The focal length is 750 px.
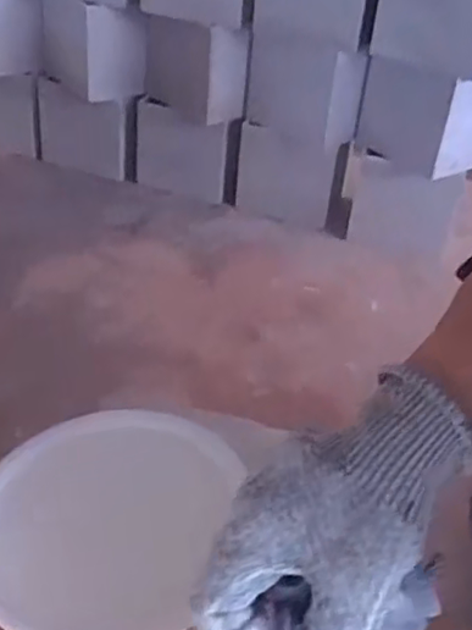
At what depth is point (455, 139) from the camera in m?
0.741

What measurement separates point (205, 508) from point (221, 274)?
13.34 inches

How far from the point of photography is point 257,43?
2.520ft

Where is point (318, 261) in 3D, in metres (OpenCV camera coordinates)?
(0.089, -0.057, 0.804)

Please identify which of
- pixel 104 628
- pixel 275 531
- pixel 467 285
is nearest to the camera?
pixel 275 531

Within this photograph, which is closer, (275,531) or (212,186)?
(275,531)

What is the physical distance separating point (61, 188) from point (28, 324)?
0.245m

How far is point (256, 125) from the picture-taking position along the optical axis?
2.718ft

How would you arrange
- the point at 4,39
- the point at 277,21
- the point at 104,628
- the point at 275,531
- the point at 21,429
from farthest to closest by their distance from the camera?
the point at 4,39 > the point at 277,21 > the point at 21,429 > the point at 104,628 > the point at 275,531

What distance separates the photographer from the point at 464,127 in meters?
0.737

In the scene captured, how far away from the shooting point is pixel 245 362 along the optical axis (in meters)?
0.698

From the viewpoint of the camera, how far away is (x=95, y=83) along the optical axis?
0.822 meters

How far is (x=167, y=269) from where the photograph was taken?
2.581ft

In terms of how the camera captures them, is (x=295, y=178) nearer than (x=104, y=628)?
No

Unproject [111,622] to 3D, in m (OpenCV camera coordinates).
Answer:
(-0.069, 0.169, 0.433)

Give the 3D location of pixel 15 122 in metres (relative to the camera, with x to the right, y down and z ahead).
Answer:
(-0.274, -0.239, 0.929)

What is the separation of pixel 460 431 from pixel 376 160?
53.7 cm

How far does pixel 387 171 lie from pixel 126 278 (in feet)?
0.979

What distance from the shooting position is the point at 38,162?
3.050 feet

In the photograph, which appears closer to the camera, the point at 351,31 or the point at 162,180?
the point at 351,31

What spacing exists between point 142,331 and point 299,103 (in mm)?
316

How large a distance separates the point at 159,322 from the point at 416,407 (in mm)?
436

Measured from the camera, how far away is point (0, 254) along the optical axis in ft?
2.566
